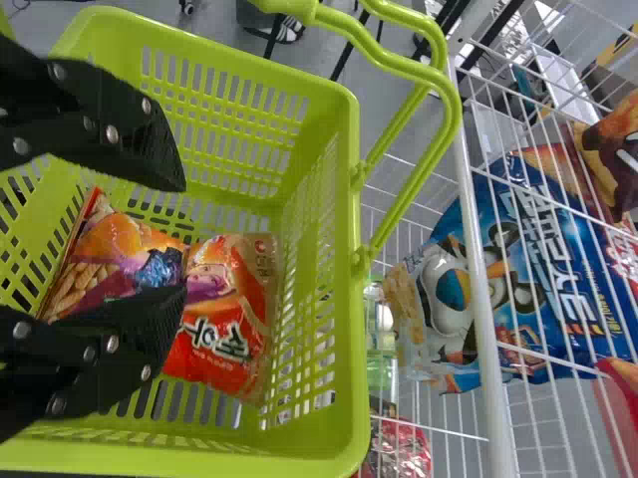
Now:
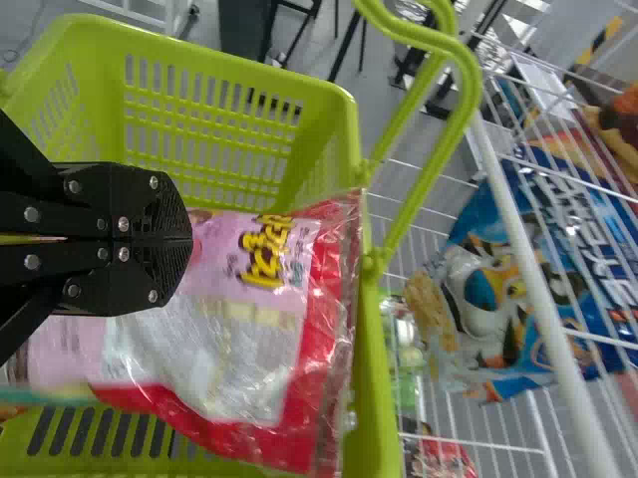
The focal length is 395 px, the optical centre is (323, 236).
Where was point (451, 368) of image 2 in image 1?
[416, 359]
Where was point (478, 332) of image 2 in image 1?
[444, 328]
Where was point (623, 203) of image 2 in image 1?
[588, 223]
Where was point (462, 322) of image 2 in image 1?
[431, 317]
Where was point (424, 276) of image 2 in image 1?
[402, 270]
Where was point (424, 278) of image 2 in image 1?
[402, 272]
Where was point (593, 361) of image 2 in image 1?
[545, 366]
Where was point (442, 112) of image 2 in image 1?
hidden
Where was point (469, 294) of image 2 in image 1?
[440, 292]
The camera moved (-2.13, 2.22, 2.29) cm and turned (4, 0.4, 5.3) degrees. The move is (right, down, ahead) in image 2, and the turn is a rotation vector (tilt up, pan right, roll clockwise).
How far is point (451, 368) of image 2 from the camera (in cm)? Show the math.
Same point in image 1: (416, 359)
Lens distortion: small
With the camera's turn undone = (416, 359) rotated by (-4, -0.4, -5.3) degrees = (428, 380)
Parallax in x = 428 - 451 = -23 px
Pixels from centre = 428 - 323 = 105 px
Depth = (focal length × move right - pixels from centre × move ahead) / parallax = (395 × (-2.13) - 105 × 2.29) / (-23) = (-841.35 - 240.45) / (-23) = -1081.8 / (-23) = 47.0 cm
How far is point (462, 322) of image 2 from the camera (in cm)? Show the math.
Same point in image 1: (431, 317)
Lens distortion: small
With the camera's turn undone = (431, 317) rotated by (-4, -0.4, -5.3) degrees = (438, 336)
Parallax in x = 438 - 462 = -24 px
Pixels from centre = 438 - 323 = 115 px
Depth = (focal length × move right - pixels from centre × move ahead) / parallax = (395 × (-2.13) - 115 × 2.29) / (-24) = (-841.35 - 263.35) / (-24) = -1104.7 / (-24) = 46.0 cm
